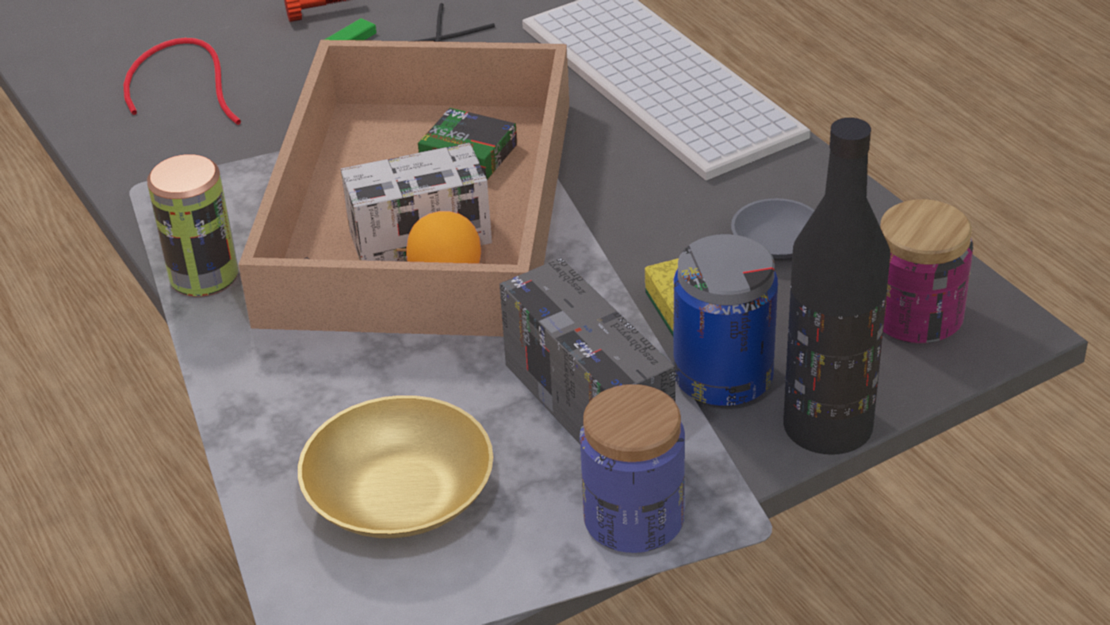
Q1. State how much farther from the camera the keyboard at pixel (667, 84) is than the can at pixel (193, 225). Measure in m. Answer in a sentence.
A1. Depth difference is 0.28 m.

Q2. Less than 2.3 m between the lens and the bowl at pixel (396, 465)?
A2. Yep.

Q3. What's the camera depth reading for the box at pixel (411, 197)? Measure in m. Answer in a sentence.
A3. I'd say 1.68 m.

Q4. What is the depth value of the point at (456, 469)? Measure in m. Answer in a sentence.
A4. It's roughly 1.50 m from the lens.

